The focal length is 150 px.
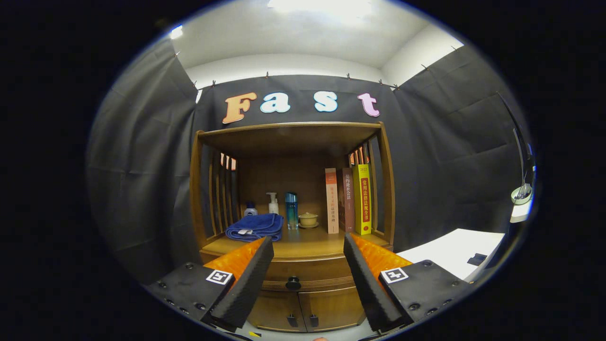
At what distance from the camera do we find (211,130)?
3.541 ft

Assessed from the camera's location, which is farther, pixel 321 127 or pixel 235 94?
pixel 235 94

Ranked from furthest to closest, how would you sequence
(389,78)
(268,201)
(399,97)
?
(389,78) → (399,97) → (268,201)

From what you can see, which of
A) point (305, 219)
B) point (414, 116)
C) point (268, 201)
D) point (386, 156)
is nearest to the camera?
point (386, 156)

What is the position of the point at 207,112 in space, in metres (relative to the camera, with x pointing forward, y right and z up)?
(1.097, -0.933, 0.685)

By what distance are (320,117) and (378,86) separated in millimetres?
906

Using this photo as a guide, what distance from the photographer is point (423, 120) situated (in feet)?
3.51

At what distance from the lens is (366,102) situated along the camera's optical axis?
1.24m

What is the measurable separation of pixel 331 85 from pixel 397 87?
0.84 m

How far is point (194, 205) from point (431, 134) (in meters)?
1.64

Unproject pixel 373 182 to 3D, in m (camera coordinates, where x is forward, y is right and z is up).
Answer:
(0.485, 0.221, -0.022)

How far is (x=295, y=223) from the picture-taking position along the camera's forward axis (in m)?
0.66

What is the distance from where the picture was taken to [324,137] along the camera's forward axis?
49.4 centimetres

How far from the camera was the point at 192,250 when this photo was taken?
77.5cm

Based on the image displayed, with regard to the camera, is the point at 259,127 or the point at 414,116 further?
the point at 414,116

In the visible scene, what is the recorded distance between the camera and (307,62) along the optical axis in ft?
4.82

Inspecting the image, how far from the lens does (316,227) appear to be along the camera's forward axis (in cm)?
65.2

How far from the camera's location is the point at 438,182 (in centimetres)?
91.9

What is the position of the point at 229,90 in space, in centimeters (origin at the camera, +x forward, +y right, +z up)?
(118.7, -79.2, 100.0)

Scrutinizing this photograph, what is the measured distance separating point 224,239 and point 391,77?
2516mm

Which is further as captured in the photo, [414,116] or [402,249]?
[414,116]

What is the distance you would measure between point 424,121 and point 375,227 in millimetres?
1316

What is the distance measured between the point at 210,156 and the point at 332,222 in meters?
0.53
